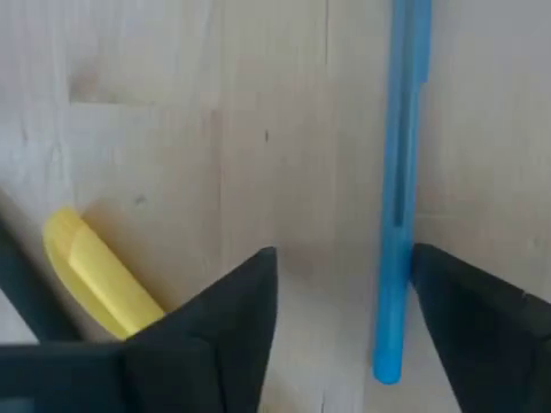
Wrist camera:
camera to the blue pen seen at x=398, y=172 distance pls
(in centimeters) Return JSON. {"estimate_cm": 8.8}
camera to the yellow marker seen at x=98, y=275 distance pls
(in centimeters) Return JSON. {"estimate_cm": 10.4}
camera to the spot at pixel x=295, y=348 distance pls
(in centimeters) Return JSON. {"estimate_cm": 10.0}
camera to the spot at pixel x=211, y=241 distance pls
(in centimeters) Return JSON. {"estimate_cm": 10.2}
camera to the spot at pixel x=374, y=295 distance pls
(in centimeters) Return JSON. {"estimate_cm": 9.6}
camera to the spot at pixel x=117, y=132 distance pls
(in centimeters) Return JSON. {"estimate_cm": 10.2}
